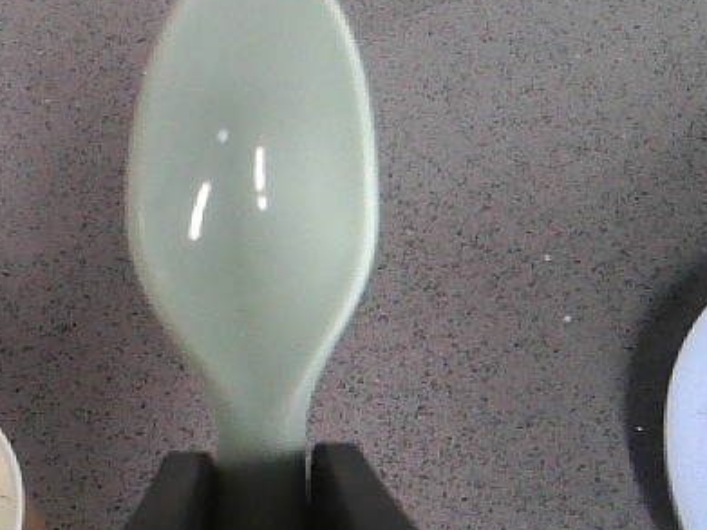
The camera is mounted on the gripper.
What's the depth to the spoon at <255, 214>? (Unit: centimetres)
Around 12.4 centimetres.

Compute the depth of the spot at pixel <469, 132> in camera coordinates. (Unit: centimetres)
About 48.8 centimetres from the camera.

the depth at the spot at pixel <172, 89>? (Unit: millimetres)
Maybe 127 millimetres.

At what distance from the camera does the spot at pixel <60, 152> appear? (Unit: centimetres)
The camera is 45.6 centimetres from the spot at pixel <60, 152>.

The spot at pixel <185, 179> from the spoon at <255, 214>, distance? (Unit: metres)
0.011 metres

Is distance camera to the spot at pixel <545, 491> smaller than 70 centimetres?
yes

